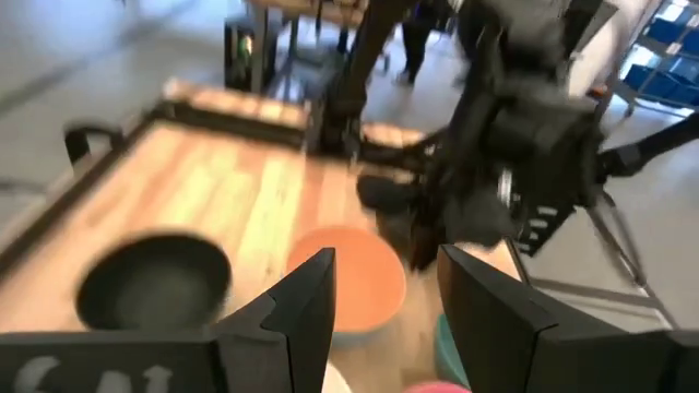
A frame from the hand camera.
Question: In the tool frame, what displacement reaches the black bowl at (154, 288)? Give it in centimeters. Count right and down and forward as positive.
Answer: [-25.4, 19.3, 26.9]

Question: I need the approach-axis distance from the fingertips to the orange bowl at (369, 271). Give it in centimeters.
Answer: 32.1

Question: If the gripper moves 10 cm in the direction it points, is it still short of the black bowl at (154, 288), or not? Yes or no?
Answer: yes

